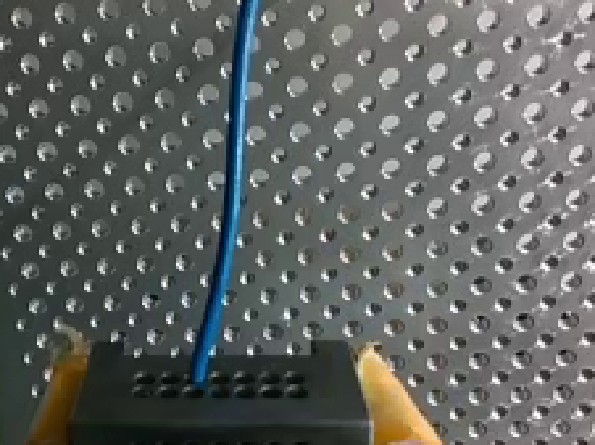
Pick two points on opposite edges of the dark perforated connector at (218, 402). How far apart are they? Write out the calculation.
Real size ~ 4.3 cm
Endpoints: (77, 404), (364, 401)
Size in the image = sqrt((364 - 77)**2 + (404 - 401)**2) = 287 px
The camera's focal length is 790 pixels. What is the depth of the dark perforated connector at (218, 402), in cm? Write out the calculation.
Distance = focal length * real size / size in the image = 790 * 4.3 / 287 = 11.8 cm
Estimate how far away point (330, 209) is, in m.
0.371
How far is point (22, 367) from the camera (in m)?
0.424
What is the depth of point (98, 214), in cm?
38.5
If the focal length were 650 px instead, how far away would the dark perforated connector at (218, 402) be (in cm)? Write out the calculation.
Distance = focal length * real size / size in the image = 650 * 4.3 / 287 = 9.7 cm
